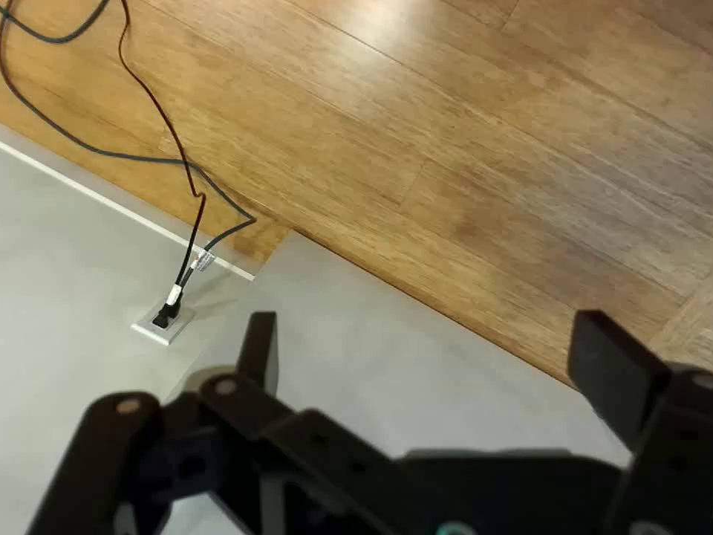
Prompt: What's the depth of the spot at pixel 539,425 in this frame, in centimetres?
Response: 101.6

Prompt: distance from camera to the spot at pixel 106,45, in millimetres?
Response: 1102

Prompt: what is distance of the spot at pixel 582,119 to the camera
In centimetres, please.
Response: 104.0

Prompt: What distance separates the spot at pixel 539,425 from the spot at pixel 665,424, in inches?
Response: 39.2

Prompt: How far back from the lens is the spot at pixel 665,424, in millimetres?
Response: 97

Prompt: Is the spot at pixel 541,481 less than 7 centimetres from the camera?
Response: no

